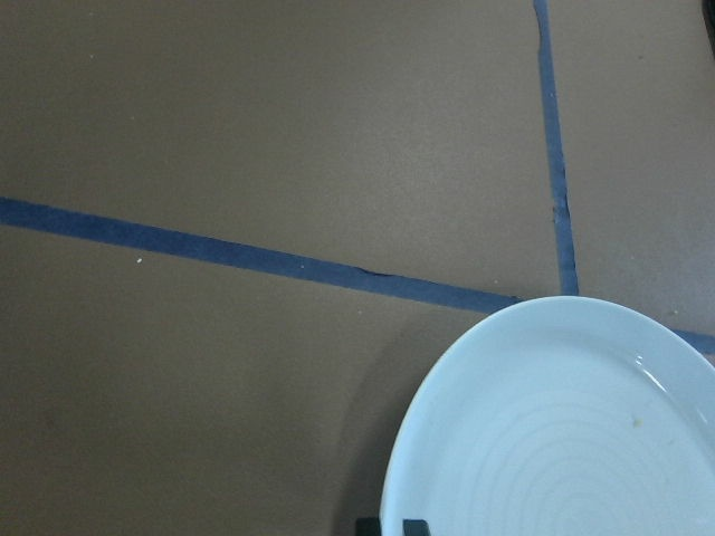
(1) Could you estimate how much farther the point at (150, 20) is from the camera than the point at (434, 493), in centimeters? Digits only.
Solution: 3.9
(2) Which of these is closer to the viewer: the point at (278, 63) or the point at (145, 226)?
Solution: point at (145, 226)
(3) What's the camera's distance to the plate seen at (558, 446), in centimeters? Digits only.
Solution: 21.5
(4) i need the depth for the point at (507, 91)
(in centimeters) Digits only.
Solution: 27.9
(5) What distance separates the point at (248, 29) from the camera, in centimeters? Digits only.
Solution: 24.0
